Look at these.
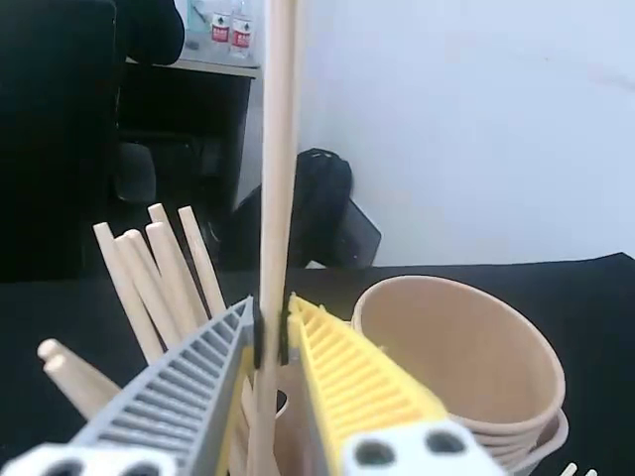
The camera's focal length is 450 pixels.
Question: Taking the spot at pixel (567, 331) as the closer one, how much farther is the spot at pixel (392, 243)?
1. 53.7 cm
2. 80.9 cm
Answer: 1

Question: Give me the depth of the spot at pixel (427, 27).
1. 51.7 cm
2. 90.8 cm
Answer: 2

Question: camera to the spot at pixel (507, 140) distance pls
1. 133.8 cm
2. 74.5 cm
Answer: 2

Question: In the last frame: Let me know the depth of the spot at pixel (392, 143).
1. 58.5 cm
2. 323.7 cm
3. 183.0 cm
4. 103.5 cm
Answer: 4

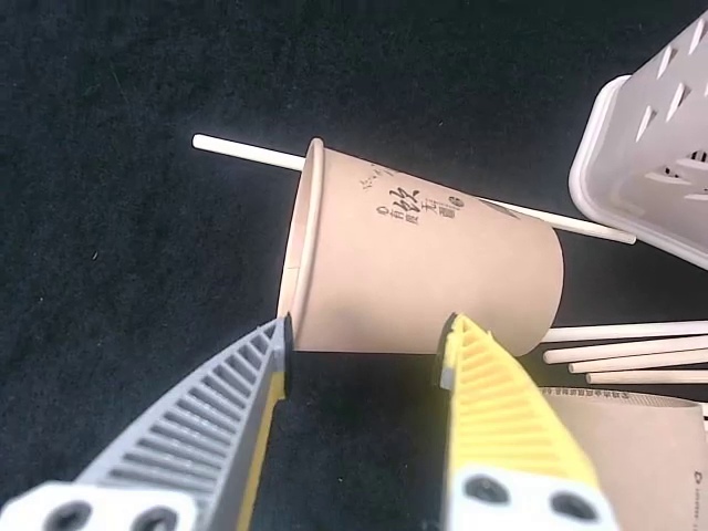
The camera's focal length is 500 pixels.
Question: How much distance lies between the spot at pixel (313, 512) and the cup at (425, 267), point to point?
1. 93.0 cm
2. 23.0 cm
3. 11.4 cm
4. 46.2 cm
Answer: 3

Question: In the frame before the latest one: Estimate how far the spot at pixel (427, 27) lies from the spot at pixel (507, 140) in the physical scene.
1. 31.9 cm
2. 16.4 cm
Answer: 1

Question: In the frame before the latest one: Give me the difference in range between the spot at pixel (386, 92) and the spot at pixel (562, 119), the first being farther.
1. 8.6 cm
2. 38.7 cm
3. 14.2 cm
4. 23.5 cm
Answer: 2

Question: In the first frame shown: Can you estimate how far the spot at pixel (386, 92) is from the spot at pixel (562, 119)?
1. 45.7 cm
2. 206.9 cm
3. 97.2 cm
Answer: 1

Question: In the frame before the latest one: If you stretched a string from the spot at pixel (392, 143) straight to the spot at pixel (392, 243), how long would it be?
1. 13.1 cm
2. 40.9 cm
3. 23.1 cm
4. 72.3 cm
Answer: 3

